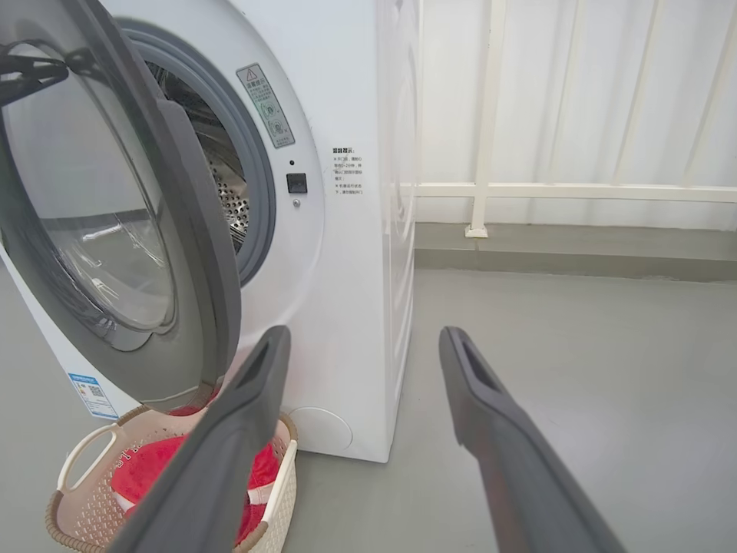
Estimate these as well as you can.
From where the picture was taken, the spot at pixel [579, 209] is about 125.9 centimetres away.
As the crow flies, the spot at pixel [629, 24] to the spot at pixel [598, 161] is 35.6 centimetres.
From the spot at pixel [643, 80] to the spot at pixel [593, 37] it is 17.4 centimetres.
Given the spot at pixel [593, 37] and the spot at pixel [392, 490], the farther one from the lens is the spot at pixel [593, 37].
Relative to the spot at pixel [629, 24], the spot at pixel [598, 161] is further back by 16.9 centimetres.
